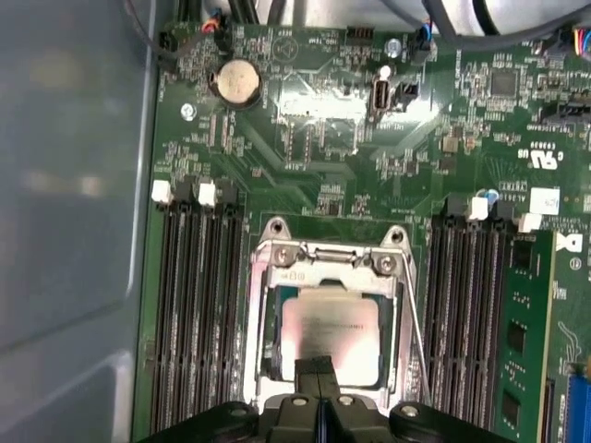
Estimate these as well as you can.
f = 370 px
> distance from camera to the closed cpu cover @ [322, 269]? Tell me briefly.
Estimated at 6.5in.
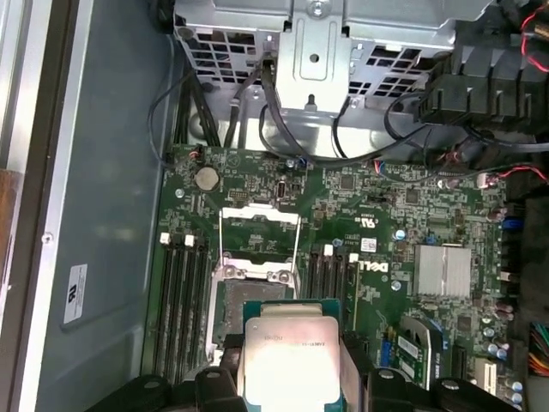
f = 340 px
> distance from camera to the cpu cover @ [260, 226]? Tell me briefly.
Estimated at 11.7in.
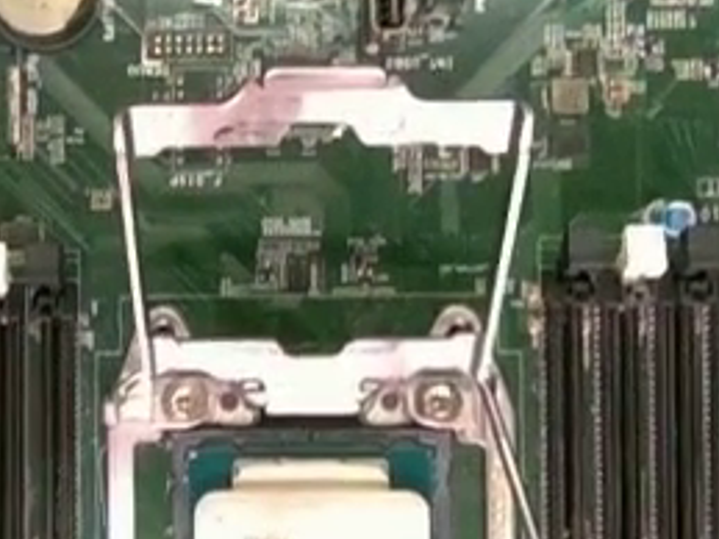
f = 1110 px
> distance from camera to pixel [617, 357]? Tell me briefly.
Estimated at 8.3in.
